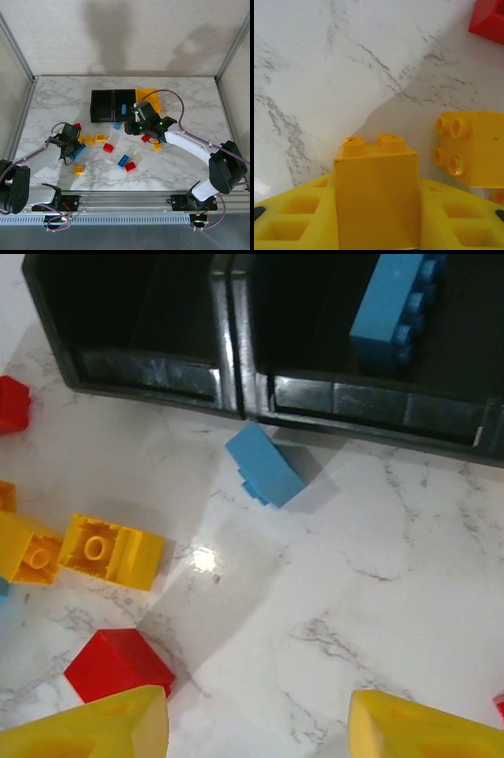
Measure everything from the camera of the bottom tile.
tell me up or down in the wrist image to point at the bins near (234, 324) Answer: up
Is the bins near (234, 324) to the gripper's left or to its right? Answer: left
